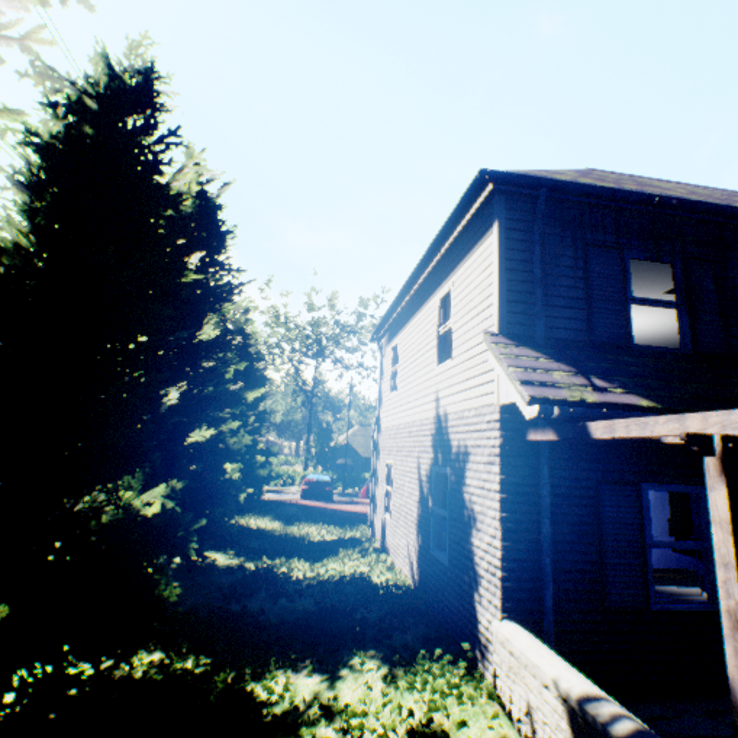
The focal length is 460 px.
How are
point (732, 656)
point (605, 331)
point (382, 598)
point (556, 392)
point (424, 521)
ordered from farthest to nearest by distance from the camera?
point (424, 521) → point (382, 598) → point (605, 331) → point (556, 392) → point (732, 656)

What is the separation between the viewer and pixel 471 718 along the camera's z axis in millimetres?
5611

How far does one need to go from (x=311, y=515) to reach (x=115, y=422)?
13738mm

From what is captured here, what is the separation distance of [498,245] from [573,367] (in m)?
2.14

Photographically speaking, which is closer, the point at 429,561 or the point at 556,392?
the point at 556,392

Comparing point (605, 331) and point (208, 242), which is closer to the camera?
point (605, 331)

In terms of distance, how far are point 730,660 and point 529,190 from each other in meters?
5.98

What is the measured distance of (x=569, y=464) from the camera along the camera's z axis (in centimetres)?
650

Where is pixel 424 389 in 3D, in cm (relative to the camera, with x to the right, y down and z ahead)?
(125, 42, 1052)

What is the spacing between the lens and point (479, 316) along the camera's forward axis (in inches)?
293

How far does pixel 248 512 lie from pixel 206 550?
5240mm

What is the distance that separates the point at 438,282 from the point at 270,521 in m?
13.0

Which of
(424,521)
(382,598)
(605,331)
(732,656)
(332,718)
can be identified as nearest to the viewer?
(732,656)

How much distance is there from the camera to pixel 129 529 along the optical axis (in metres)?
7.26

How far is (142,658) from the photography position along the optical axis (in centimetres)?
858

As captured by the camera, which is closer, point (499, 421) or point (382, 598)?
point (499, 421)

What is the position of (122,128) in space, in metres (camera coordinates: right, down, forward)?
(-4.44, -4.36, 8.07)

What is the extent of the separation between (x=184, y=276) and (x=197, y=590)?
7699 millimetres

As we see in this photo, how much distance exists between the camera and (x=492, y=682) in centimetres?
616

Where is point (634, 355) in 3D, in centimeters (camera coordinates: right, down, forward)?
(384, -21, 668)

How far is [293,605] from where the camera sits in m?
10.1

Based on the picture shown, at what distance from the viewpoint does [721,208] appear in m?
7.09

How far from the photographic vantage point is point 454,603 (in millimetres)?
7677
